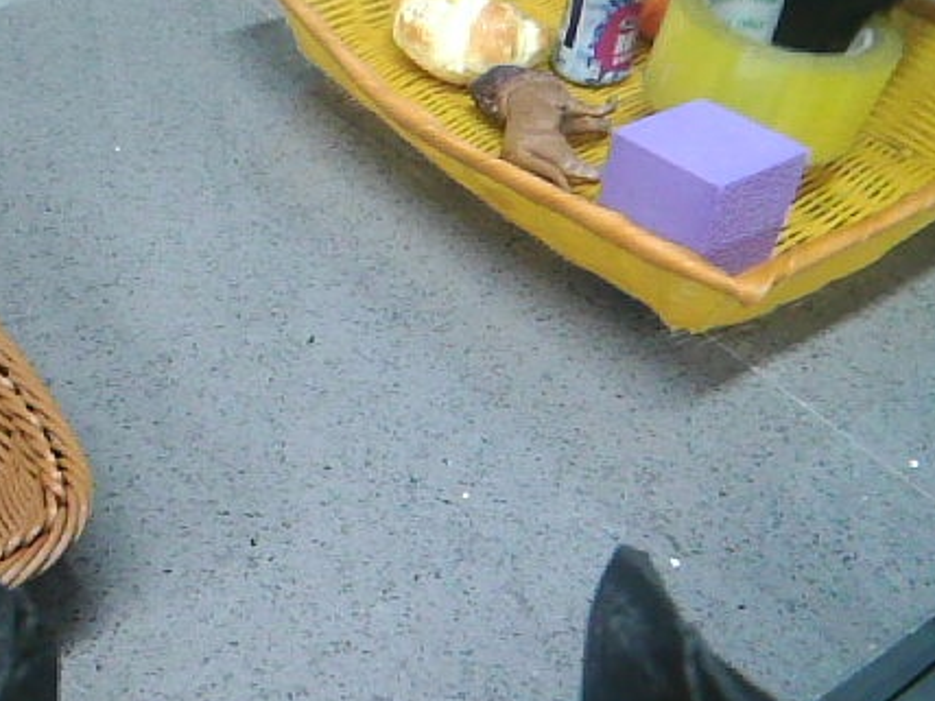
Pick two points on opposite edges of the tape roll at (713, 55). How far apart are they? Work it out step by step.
Real span: about 10.2 cm
Edge pixels: (664, 22), (874, 97)
Apparent span = sqrt((874 - 664)^2 + (97 - 22)^2) = 223 px
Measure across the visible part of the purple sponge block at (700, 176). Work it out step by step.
Real span: about 8.4 cm
Edge pixels: (614, 135), (786, 217)
Apparent span = sqrt((786 - 614)^2 + (217 - 135)^2) = 191 px
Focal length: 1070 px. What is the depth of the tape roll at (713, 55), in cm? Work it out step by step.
Distance = focal length * real span / apparent span = 1070 * 10.2 / 223 = 48.9 cm
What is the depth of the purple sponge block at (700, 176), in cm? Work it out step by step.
Distance = focal length * real span / apparent span = 1070 * 8.4 / 191 = 47.1 cm
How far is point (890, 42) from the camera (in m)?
0.51
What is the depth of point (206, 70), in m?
0.65
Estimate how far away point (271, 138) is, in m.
0.59
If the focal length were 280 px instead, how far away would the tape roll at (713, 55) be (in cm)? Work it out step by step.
Distance = focal length * real span / apparent span = 280 * 10.2 / 223 = 12.8 cm
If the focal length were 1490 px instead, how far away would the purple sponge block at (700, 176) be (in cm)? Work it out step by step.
Distance = focal length * real span / apparent span = 1490 * 8.4 / 191 = 65.5 cm
